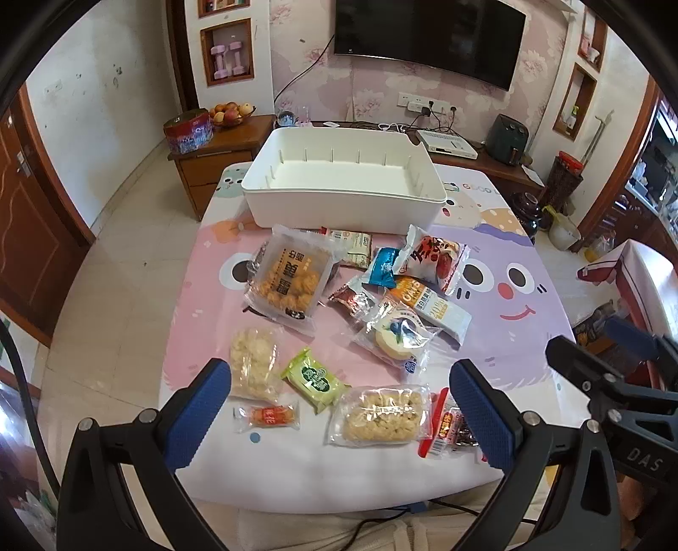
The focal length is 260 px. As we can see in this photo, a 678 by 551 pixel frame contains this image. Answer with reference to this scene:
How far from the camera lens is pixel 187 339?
0.307 m

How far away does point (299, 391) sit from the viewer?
10.99 inches

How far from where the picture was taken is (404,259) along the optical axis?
34.1 centimetres

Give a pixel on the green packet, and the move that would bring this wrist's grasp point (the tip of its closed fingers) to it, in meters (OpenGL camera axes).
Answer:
(316, 379), offset (-0.022, -0.066, -0.142)

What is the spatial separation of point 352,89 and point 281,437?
63.78 inches

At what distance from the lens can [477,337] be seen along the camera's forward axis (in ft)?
1.048

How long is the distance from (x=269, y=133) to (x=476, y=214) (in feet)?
3.713

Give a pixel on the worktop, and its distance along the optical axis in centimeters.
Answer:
[519, 332], 32.2 centimeters

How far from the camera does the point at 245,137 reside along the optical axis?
1020 millimetres

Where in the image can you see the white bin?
(343, 212)

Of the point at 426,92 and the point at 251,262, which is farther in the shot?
the point at 426,92

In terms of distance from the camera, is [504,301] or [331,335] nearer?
[331,335]

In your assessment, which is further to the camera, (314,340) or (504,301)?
(504,301)

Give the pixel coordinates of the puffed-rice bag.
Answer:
[379,413]

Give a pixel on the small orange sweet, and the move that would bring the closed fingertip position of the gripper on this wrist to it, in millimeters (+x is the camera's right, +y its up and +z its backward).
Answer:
[267, 416], offset (-72, -101, -113)

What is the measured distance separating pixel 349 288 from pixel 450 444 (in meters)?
0.233

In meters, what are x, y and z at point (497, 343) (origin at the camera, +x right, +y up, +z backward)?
(0.227, -0.079, -0.313)

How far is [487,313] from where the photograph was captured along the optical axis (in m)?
0.341

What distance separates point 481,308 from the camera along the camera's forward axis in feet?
1.134

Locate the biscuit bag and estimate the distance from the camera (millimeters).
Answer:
[288,280], 302 millimeters

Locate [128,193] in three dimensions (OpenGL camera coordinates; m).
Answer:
(-1.806, 0.816, -1.614)

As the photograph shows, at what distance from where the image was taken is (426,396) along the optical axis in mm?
257

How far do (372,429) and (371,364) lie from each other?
3.28 inches
